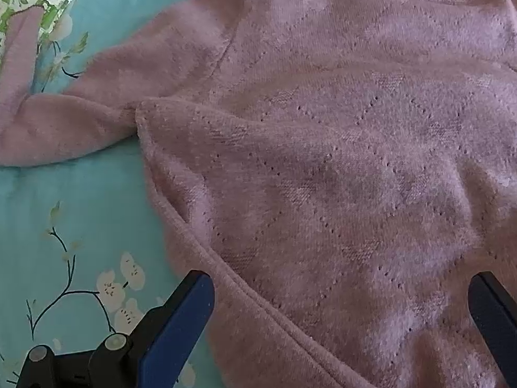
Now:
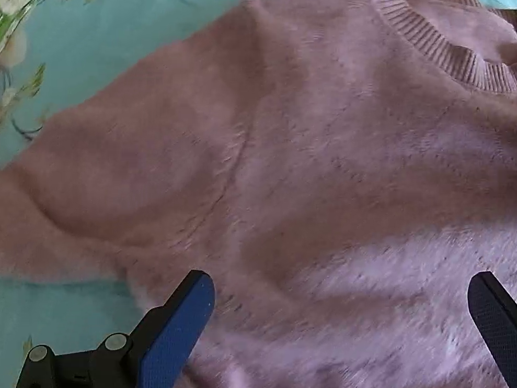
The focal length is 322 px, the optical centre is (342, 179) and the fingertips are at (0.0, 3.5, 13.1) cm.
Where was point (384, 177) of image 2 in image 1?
[333, 56]
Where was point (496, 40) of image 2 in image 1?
out of view
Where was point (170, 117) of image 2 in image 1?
[179, 38]
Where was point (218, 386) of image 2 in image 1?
[185, 197]
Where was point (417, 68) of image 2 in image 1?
out of view
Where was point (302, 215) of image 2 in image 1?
[266, 79]
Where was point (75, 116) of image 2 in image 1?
[113, 51]
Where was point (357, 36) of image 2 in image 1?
out of view
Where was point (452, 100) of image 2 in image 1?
[390, 2]
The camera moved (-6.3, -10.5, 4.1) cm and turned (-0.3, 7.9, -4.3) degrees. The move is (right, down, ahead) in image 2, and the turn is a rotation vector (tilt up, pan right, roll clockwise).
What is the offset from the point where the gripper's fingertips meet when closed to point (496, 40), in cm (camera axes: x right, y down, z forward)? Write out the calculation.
In image 1: out of view, so can't triangulate
Depth by eye ~ 26.7 cm
Right of the camera ~ 15.0 cm
Down from the camera ~ -13.5 cm
From the fingertips = (right, down, depth) - fingertips = (15.0, -13.5, 26.7) - (0.0, 3.5, 13.1) = (15.0, -17.0, 13.6) cm
Between the fingers? no
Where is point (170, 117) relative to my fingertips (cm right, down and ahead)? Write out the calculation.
In image 1: (179, 38)
Lens distortion: too large to triangulate
Depth by eye ~ 19.4 cm
Right of the camera ~ -11.7 cm
Down from the camera ~ -4.2 cm
From the fingertips = (right, down, depth) - fingertips = (-11.7, -4.2, 19.4) - (0.0, 3.5, 13.1) = (-11.7, -7.7, 6.3) cm
Between the fingers? no
